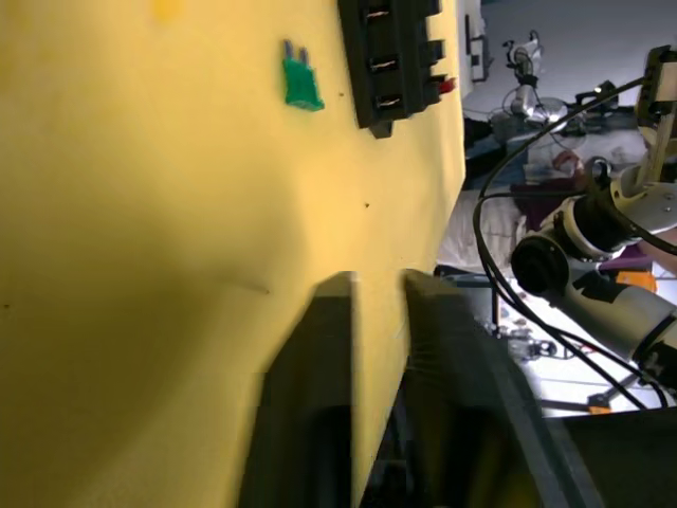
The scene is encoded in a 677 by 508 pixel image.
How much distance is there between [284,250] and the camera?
11.7 centimetres

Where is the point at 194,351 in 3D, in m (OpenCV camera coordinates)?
(-0.029, 0.020, 0.083)

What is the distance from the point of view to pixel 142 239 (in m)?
0.073

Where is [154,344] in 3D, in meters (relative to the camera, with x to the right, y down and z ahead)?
(-0.033, 0.016, 0.074)

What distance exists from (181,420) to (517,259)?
0.441 metres

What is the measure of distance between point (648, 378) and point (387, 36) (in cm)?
35.6

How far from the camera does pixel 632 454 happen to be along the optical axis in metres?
0.245

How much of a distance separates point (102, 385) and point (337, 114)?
0.124 metres

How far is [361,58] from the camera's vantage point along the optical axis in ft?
0.540

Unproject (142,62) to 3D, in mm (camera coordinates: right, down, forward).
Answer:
(-36, -34, 74)

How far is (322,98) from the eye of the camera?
5.73 inches

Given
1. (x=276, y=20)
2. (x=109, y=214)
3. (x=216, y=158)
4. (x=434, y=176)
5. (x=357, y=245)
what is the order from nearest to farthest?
(x=109, y=214) < (x=216, y=158) < (x=276, y=20) < (x=357, y=245) < (x=434, y=176)

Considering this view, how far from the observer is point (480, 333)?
0.236 ft

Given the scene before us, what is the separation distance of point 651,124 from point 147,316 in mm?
359

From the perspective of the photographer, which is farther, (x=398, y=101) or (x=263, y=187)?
(x=398, y=101)

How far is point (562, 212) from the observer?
40.1 cm

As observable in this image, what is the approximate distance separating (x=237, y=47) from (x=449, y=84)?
0.377 feet

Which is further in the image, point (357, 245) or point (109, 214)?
point (357, 245)

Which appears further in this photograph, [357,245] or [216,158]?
[357,245]

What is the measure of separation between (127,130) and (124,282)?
0.026m

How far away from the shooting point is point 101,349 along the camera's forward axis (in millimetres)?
65

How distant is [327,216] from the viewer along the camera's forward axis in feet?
0.478

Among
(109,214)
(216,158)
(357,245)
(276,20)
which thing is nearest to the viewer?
(109,214)
